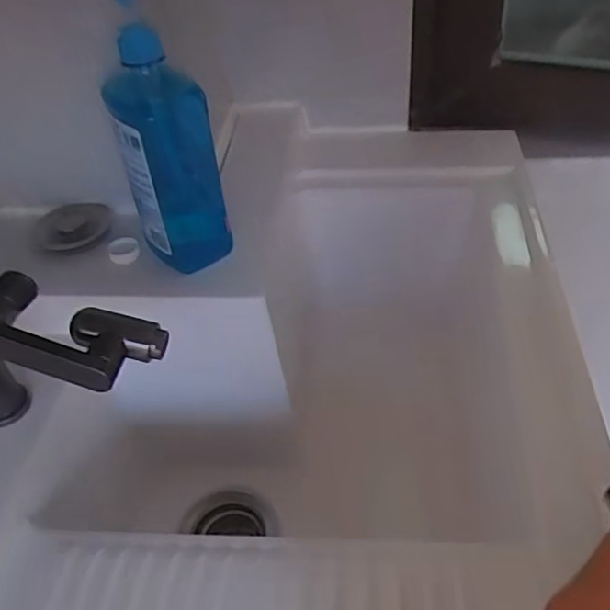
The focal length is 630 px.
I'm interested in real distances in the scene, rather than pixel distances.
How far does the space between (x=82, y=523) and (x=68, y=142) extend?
410 millimetres

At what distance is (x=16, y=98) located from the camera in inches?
24.42

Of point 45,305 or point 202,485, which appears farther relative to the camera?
point 202,485

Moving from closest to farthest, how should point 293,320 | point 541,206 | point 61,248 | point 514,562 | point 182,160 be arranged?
1. point 514,562
2. point 182,160
3. point 61,248
4. point 293,320
5. point 541,206

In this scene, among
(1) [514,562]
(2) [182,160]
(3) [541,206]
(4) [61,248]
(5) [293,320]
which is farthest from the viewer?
(3) [541,206]

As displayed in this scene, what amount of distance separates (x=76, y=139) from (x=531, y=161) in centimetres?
60.7

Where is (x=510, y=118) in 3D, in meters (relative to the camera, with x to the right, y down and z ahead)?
(0.282, -0.255, 0.865)

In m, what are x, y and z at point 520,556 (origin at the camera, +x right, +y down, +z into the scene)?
(0.160, 0.187, 0.469)

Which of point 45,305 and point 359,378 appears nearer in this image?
point 45,305

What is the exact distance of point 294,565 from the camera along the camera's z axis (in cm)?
48.0

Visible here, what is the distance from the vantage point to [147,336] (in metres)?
0.48

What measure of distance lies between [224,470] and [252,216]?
0.31 meters

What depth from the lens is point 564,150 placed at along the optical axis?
2.873 feet

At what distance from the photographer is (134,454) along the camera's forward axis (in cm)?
69.5

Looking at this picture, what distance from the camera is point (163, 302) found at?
0.60 metres

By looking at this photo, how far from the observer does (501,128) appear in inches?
34.33

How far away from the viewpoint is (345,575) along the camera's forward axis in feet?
1.56

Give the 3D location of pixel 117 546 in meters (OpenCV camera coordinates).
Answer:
(-0.150, 0.192, 0.503)

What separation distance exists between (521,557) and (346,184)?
1.592 ft

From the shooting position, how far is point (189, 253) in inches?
24.54

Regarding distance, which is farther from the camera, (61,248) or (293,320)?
(293,320)

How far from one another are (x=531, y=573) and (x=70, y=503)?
47.6 centimetres

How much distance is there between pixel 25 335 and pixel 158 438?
28.8 cm
